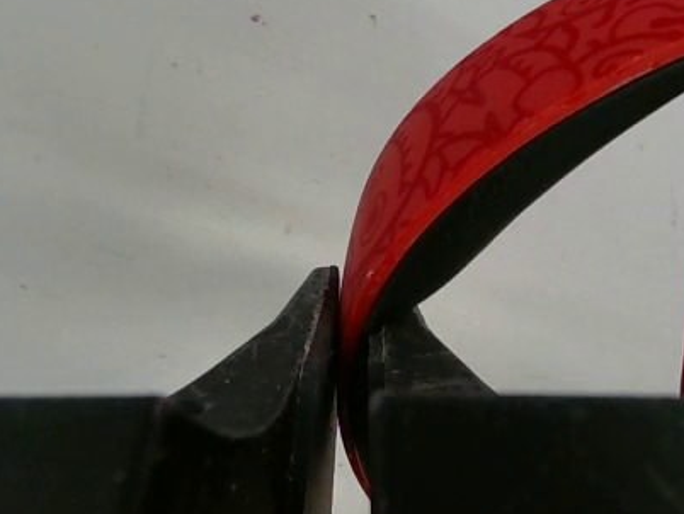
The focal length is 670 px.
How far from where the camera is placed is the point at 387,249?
0.10 metres

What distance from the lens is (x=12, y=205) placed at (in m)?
0.43

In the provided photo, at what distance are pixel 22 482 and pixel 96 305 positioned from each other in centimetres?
43.0

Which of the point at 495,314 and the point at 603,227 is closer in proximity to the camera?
the point at 495,314

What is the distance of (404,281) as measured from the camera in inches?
4.20

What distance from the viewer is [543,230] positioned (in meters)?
0.54

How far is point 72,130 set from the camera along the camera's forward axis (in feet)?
1.45

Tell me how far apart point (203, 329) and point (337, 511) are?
0.510ft

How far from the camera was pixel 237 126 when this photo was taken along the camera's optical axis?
47.3 cm

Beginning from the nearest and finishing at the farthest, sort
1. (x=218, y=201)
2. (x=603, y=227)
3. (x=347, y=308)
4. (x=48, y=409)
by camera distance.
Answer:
1. (x=48, y=409)
2. (x=347, y=308)
3. (x=218, y=201)
4. (x=603, y=227)

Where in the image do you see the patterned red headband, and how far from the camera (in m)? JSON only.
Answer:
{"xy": [586, 53], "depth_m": 0.087}

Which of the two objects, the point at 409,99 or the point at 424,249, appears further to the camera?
the point at 409,99

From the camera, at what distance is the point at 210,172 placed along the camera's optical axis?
0.47 m

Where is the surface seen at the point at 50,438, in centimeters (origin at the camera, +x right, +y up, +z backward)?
(-1.4, -0.9, -3.5)

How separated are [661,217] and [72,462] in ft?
2.02

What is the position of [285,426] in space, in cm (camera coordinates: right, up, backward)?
(-0.6, -1.7, -6.9)

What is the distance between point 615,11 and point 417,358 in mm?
56

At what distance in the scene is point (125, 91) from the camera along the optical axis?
454mm
